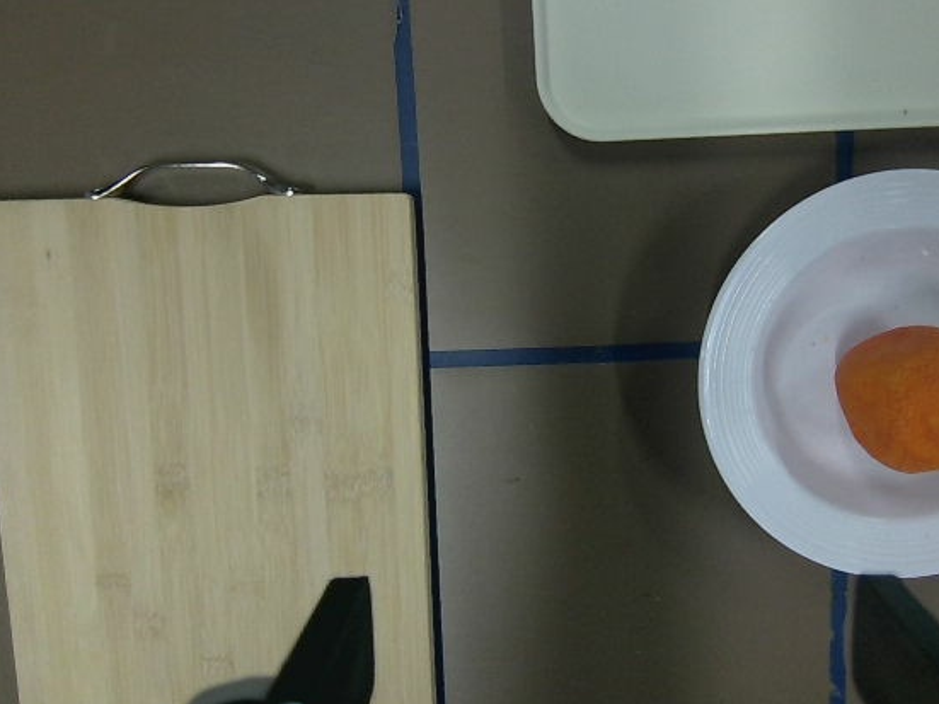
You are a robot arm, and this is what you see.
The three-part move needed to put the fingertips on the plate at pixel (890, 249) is 174 millimetres right, 61 millimetres up and 280 millimetres forward.
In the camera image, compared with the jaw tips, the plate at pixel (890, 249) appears higher.
